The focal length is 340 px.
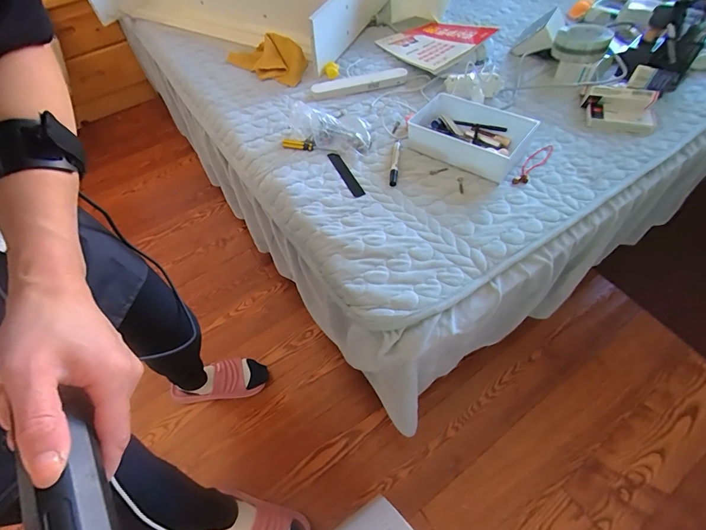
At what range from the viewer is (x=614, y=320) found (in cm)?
98.6

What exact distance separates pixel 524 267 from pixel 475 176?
0.722 ft

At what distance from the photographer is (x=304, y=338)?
98.8 cm

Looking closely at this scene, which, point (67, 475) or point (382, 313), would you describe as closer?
point (67, 475)

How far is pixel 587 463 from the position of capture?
808mm

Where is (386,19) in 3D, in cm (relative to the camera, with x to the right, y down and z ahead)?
(10.4, -76.4, 107.6)

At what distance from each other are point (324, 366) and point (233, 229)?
22.62 inches

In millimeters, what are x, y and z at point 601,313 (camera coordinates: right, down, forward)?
(718, 141, 996)

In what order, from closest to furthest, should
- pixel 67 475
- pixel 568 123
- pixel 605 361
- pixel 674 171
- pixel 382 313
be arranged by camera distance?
1. pixel 67 475
2. pixel 382 313
3. pixel 674 171
4. pixel 568 123
5. pixel 605 361

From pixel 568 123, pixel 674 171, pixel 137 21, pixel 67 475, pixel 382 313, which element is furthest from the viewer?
pixel 137 21

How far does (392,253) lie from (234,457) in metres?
0.645

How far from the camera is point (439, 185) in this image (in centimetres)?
67.8

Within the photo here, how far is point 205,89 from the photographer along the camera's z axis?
2.897 ft

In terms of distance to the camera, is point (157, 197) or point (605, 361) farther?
point (157, 197)

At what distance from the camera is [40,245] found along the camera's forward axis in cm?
22.4

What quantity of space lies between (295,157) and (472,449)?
0.778 meters

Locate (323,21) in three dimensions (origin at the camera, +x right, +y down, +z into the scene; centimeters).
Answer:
(-8.0, -66.4, 94.2)

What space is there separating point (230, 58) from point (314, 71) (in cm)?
26.3

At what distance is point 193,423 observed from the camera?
86.6 cm

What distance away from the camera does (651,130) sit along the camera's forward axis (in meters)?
0.734

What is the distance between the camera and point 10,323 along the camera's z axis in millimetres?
197

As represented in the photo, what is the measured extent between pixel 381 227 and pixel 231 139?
17.28 inches

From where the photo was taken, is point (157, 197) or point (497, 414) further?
point (157, 197)
